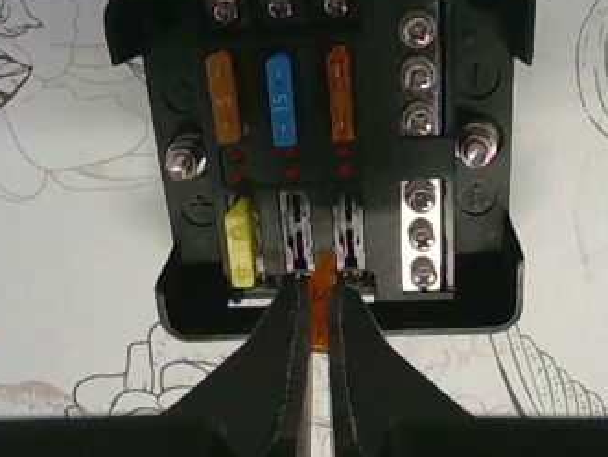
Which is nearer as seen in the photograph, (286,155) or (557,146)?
(286,155)

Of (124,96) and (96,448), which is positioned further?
(124,96)

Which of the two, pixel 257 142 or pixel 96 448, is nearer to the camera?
pixel 96 448

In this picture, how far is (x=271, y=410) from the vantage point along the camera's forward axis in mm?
83

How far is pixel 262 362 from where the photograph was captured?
0.100 meters

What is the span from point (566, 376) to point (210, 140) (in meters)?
0.131

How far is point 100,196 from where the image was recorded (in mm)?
204

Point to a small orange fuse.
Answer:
[325,277]

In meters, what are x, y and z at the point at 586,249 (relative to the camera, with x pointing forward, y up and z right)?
(0.198, -0.006, 0.079)

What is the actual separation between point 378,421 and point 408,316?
0.329ft

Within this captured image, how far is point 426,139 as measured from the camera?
0.532ft

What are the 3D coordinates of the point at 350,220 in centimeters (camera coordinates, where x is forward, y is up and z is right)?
(17.2, 0.2, 1.1)

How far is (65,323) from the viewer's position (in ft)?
0.734

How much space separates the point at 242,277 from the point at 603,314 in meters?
0.108

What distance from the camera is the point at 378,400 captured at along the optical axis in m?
0.085

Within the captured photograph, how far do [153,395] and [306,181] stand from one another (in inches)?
4.06

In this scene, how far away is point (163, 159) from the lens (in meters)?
0.179

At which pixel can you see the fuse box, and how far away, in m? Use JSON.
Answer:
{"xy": [478, 45], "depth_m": 0.155}

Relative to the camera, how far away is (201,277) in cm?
19.0
